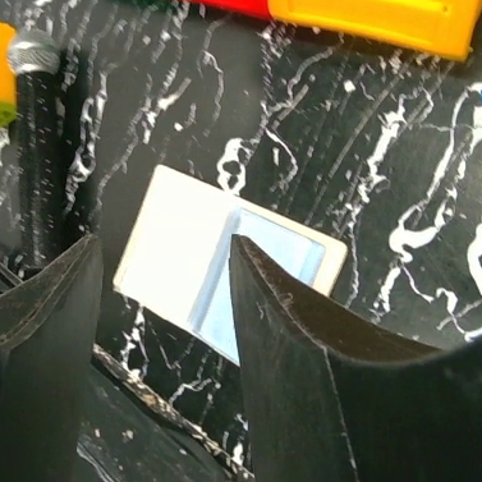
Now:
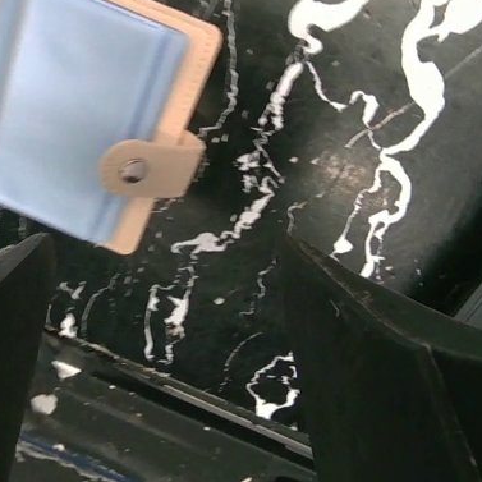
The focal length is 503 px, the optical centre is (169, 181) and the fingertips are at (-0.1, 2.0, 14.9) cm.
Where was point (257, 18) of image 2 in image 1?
[369, 239]
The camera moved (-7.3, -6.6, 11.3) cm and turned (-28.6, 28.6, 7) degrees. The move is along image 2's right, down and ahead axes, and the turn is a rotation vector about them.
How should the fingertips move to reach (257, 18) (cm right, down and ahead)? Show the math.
Same point in image 1: (369, 239)
Lens distortion: small
With the camera's turn undone = (369, 239) rotated by (28.6, -28.6, -7) degrees = (98, -33)
Disparity in x = 98 - 257 = -159 px
Pixels from centre = 98 - 169 = -71 px
Depth = (focal length * move right - pixels from centre * move ahead) / disparity = (503 * (-7.3) - (-71) * 11.3) / (-159) = (-3671.9 - (-802.3)) / (-159) = -2869.6 / (-159) = 18.0 cm
Right of the camera = (x - centre x) * depth / focal length = (257 - 169) * 18.0 / 503 = 3.1 cm
Down from the camera = (y - centre y) * depth / focal length = (18 - 181) * 18.0 / 503 = -5.8 cm
From the fingertips = (right, down, depth) - fingertips = (3.1, -5.8, 18.0) - (-0.1, 2.0, 14.9) = (3.2, -7.8, 3.1) cm
Between the fingers? no
